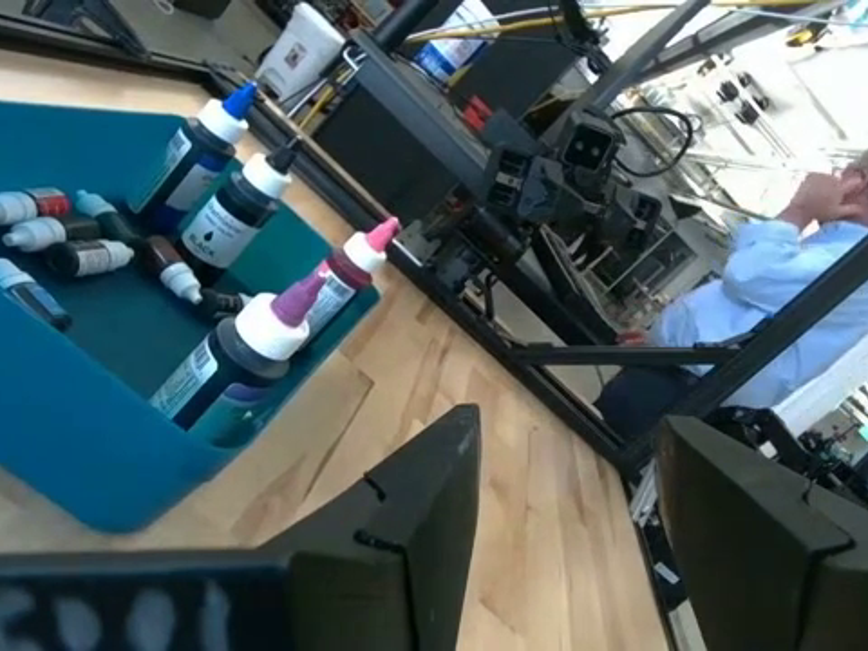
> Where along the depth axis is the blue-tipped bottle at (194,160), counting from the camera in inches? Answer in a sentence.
Judging by eye, the blue-tipped bottle at (194,160) is 14.0 in from the camera.
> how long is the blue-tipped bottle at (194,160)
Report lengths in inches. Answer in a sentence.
From one end to the other, the blue-tipped bottle at (194,160) is roughly 4.3 in.
